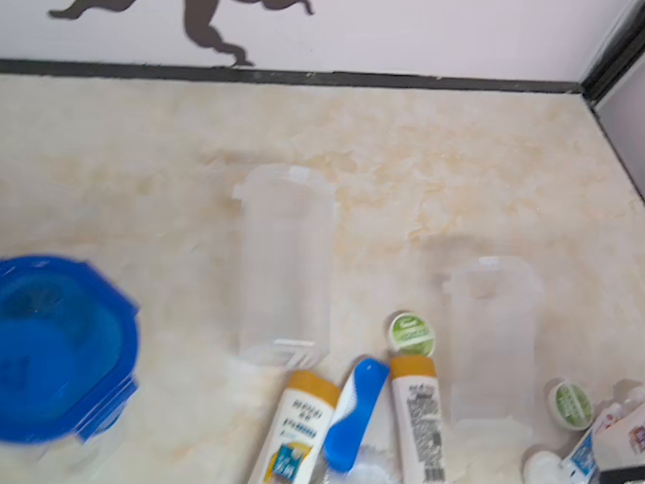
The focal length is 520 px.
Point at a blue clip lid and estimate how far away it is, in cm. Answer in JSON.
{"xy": [28, 347], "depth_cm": 23.4}
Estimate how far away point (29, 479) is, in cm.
33.6
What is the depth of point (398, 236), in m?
0.538
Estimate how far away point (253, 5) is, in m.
0.535
